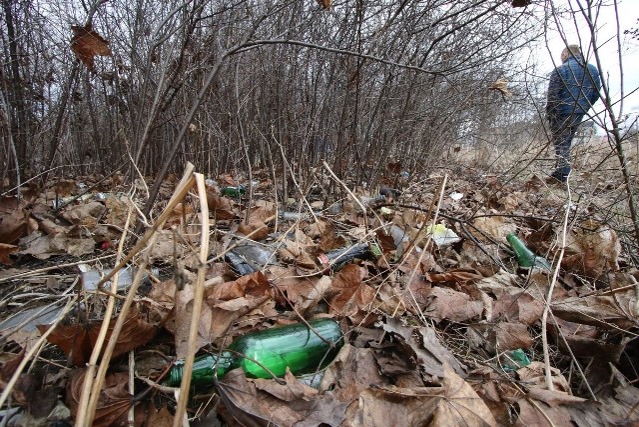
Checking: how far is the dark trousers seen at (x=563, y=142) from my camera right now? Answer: About 193.4 inches.
